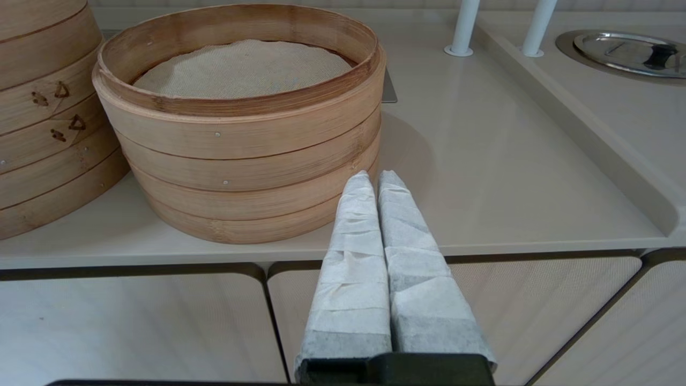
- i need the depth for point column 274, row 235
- 31.7 centimetres
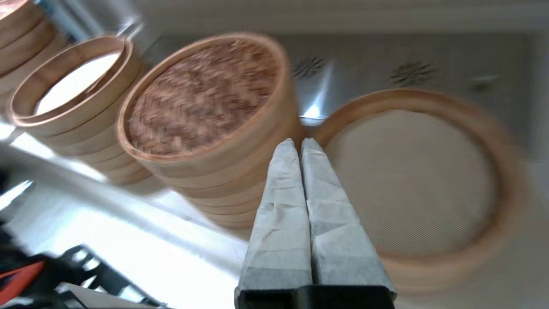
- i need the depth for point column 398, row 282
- 30.4 centimetres
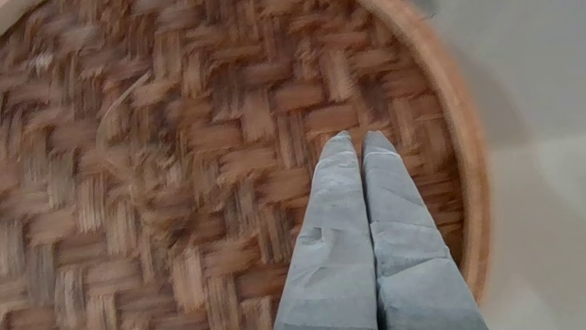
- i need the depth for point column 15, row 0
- 20.2 centimetres
